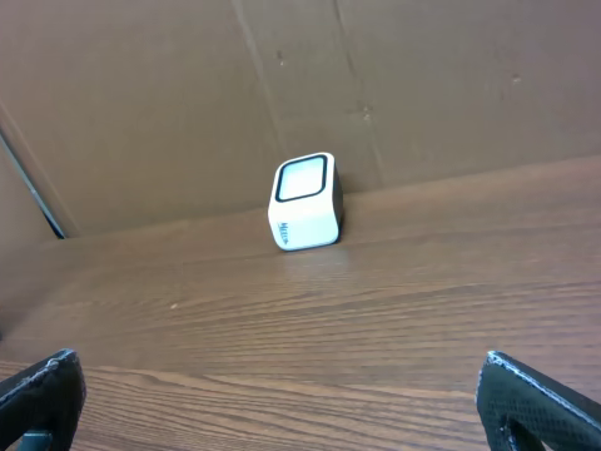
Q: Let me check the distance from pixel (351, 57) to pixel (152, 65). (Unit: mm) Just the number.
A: 349
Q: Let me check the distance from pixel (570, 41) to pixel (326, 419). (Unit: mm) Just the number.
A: 489
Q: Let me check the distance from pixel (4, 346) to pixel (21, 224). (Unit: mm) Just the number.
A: 559
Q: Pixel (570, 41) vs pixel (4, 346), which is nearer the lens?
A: pixel (570, 41)
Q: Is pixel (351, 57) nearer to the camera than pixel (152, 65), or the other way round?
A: pixel (351, 57)
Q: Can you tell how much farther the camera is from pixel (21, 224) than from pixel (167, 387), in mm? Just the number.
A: 625
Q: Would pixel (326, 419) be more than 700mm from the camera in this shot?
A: nope
